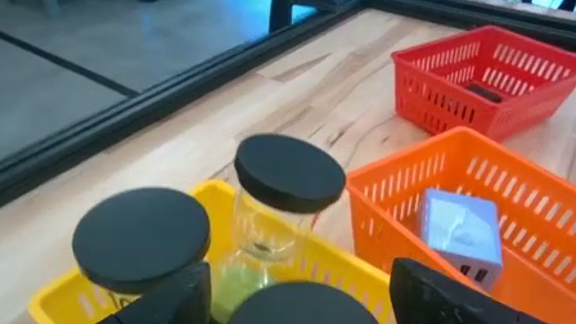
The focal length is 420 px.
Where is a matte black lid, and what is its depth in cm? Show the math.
Position in the image: (292, 176)
Edge pixels: (236, 153), (339, 194)
Apparent span = sqrt((339 - 236)^2 + (194 - 153)^2) = 111 px
Physical span: about 4.3 cm
Depth = focal length * physical span / apparent span = 420 * 4.3 / 111 = 16.3 cm
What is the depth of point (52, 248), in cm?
27.0
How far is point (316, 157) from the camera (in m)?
0.174
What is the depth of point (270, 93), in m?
0.436
